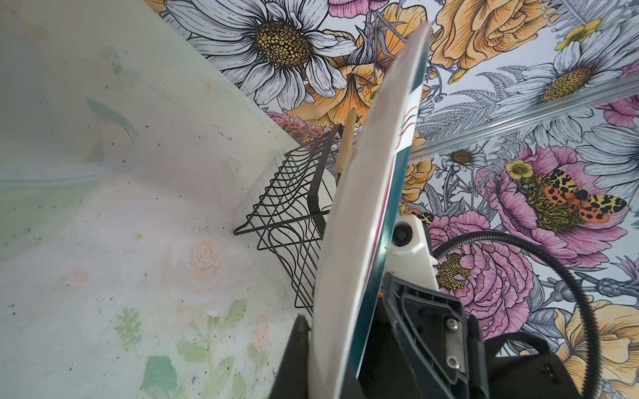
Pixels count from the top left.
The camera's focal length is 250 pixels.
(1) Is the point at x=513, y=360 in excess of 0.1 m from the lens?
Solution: Yes
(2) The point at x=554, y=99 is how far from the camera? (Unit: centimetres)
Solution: 71.1 cm
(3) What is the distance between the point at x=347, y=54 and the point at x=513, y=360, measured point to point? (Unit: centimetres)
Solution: 47.9 cm
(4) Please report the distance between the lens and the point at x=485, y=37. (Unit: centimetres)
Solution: 49.0 cm
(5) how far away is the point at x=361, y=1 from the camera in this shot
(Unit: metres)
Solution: 0.389 m
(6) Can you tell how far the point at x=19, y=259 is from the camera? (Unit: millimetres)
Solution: 188 mm
